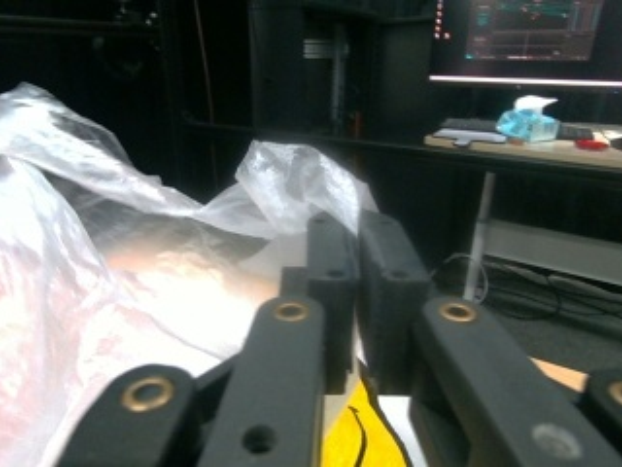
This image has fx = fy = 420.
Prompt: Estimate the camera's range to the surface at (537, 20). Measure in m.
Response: Depth: 1.309 m.

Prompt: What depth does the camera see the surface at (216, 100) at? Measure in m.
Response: The surface at (216, 100) sits about 1.509 m away.

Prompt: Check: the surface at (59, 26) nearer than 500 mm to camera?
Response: no

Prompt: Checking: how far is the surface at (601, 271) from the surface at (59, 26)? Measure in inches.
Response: The distance is about 73.2 in.

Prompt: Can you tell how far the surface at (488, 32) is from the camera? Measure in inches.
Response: About 54.6 in.

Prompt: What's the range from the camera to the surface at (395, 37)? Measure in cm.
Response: Maybe 185.7 cm.

